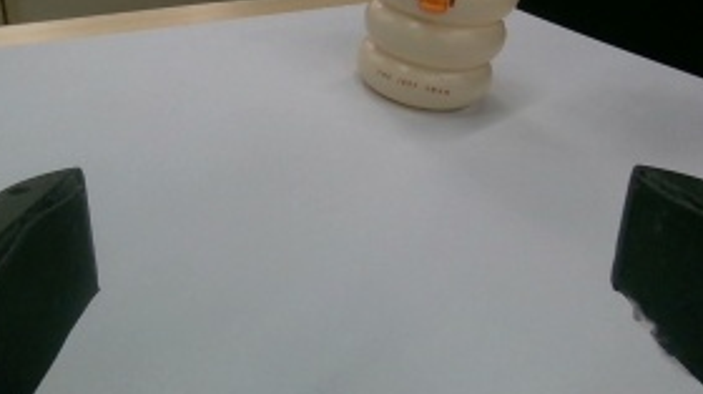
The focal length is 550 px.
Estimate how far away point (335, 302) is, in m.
0.23
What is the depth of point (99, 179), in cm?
28.1
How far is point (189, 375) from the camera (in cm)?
19.3
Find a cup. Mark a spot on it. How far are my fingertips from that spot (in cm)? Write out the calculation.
Where the fingertips would meet: pixel (345, 187), depth ≈ 11.4 cm
Cup: pixel (440, 6), depth ≈ 34.4 cm
Ahead = object depth - fingertip depth = 34.4 - 11.4 = 23.0 cm
Right of the fingertips ≈ 8.0 cm
Down from the fingertips ≈ -9.9 cm
Total distance = sqrt(ahead^2 + right^2 + down^2) = sqrt(23.0^2 + 8.0^2 + (-9.9)^2) = 26.3 cm
